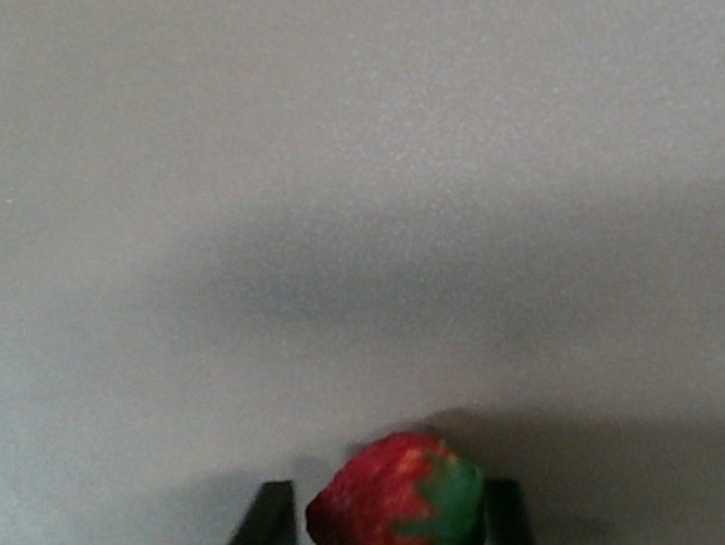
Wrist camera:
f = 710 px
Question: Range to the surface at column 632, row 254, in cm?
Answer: 13.0cm.

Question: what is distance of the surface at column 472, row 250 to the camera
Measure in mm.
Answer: 145mm.

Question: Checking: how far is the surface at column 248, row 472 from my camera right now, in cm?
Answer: 18.7cm.

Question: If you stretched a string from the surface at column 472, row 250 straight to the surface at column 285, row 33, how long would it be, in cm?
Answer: 6.2cm.

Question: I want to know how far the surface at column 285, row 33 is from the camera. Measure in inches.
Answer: 6.1in.

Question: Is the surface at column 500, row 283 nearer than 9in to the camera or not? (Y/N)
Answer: Y.

